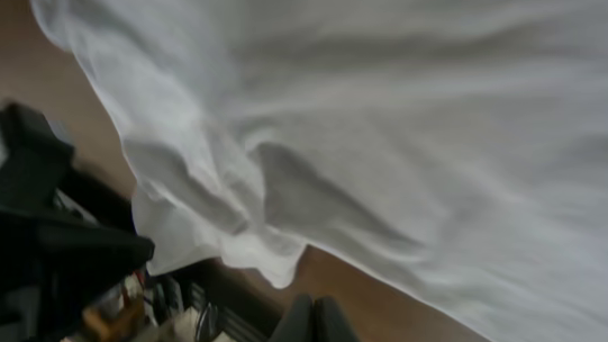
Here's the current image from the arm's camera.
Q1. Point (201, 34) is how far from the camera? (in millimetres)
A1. Approx. 198 mm

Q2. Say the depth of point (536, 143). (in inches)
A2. Approx. 5.1 in

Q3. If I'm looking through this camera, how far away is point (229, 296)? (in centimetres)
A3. Approx. 33.6 cm

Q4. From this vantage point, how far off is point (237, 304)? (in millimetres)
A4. Approx. 332 mm

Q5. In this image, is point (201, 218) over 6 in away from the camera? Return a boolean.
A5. True

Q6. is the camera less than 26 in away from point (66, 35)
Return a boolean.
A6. True

